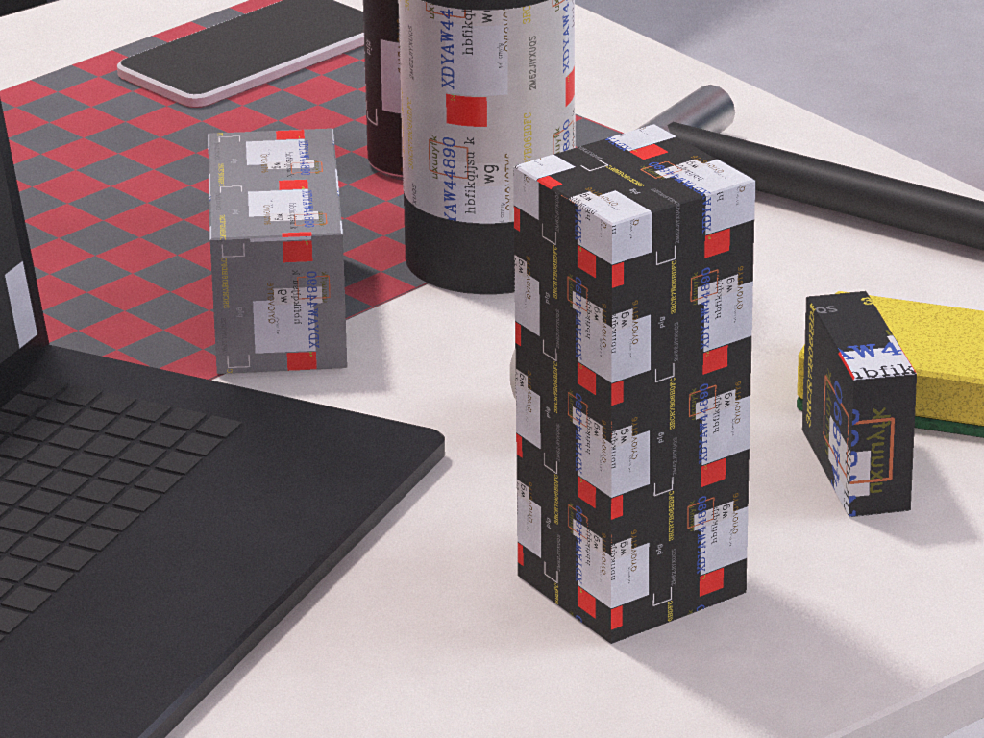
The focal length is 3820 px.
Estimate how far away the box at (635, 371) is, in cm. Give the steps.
Physical size ≈ 21.6 cm
Edge pixels: (633, 131), (638, 633)
Size in pixels = √((638 − 633)² + (633 − 131)²) = 502 px
Depth = focal length × physical size / size in pixels = 3820 × 21.6 / 502 = 164.4 cm
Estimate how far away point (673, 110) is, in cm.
207.0
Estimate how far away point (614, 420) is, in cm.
158.8
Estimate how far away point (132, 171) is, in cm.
207.3
